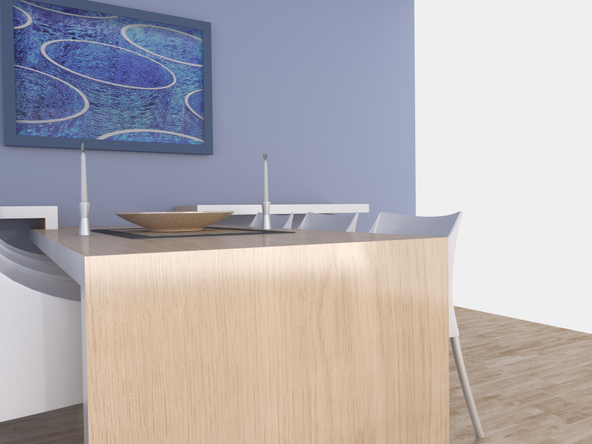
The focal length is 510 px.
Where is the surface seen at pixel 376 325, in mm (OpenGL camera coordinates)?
(216, -279, -1384)

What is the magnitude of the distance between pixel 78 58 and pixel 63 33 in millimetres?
161

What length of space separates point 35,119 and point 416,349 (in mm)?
2595

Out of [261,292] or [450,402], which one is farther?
[450,402]

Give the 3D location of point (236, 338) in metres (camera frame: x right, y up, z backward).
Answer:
(-0.14, -0.27, -1.18)

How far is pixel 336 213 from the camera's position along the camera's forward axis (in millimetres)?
4142

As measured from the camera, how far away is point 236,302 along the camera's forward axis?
3.87 feet

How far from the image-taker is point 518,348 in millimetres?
2906

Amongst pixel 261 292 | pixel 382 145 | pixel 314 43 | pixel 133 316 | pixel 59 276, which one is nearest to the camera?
pixel 133 316

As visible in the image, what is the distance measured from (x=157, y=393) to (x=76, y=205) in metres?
2.38

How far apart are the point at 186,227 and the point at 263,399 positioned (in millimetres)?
1019

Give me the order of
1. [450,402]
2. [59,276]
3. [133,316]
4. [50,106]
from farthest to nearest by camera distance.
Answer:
[50,106] > [450,402] > [59,276] > [133,316]

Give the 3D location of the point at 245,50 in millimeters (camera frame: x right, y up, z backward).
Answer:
(-363, 1245, -3724)

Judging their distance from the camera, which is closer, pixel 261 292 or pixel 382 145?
pixel 261 292

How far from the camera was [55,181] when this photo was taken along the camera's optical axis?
3110 mm

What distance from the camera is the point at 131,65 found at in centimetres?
326

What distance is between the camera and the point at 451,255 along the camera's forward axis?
175cm

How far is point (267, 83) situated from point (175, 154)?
90cm

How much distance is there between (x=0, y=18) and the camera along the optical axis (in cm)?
295

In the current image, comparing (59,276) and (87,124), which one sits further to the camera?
(87,124)

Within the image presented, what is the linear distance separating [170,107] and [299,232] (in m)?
1.86

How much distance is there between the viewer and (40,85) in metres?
3.00

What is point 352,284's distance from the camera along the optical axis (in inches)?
52.9
